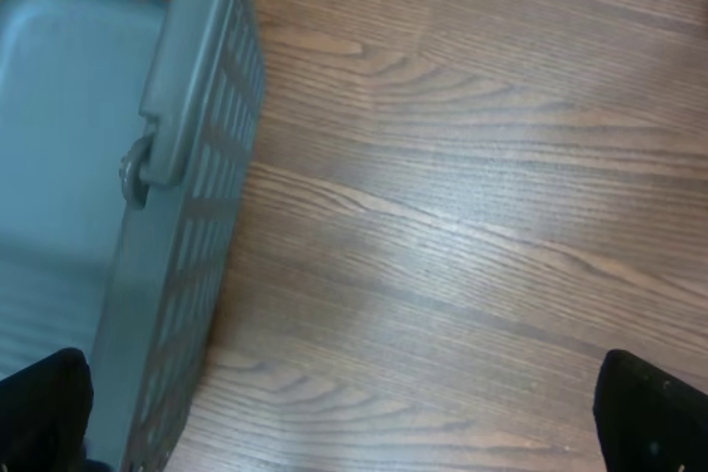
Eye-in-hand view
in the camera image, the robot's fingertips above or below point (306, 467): Above
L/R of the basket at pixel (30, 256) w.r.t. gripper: Left
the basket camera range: 0.413 meters
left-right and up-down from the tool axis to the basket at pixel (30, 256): Left 0.263 meters, down 0.149 meters
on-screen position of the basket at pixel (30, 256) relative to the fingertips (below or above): Above
